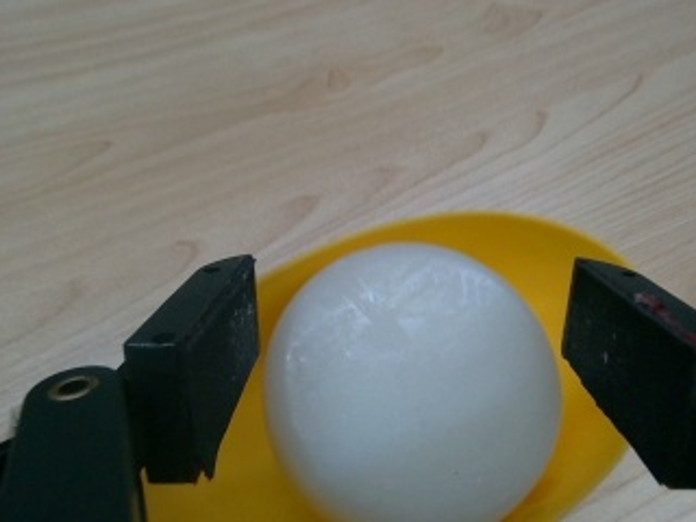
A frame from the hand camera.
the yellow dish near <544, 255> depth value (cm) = 12
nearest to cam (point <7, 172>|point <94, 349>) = point <94, 349>
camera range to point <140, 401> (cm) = 7
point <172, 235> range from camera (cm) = 18
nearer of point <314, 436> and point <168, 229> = point <314, 436>
